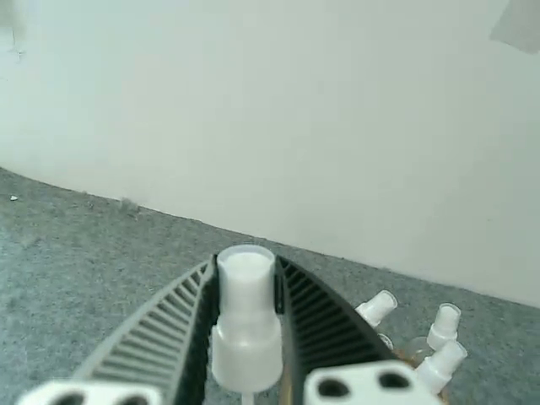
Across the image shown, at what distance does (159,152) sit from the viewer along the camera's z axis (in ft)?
1.766

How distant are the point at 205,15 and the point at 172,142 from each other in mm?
172

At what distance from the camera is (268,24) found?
41.7cm

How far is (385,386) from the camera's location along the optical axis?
2.86 inches

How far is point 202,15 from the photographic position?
1.380 feet

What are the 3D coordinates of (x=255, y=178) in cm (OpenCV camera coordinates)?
(-2.0, -3.8, 54.2)

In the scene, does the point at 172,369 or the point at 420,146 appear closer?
the point at 172,369

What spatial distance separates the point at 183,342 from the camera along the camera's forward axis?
85 millimetres

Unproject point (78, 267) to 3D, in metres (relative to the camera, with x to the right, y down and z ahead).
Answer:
(-0.209, 0.068, 0.418)

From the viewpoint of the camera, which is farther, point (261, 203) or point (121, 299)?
point (261, 203)

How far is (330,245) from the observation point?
23.10 inches

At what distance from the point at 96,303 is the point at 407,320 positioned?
350 millimetres

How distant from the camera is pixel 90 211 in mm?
485

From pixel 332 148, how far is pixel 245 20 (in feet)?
0.603

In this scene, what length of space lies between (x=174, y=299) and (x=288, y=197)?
0.457 metres

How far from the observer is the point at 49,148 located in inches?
22.00

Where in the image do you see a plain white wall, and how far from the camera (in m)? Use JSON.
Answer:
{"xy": [295, 126], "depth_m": 0.485}

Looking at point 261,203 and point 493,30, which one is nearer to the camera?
point 493,30
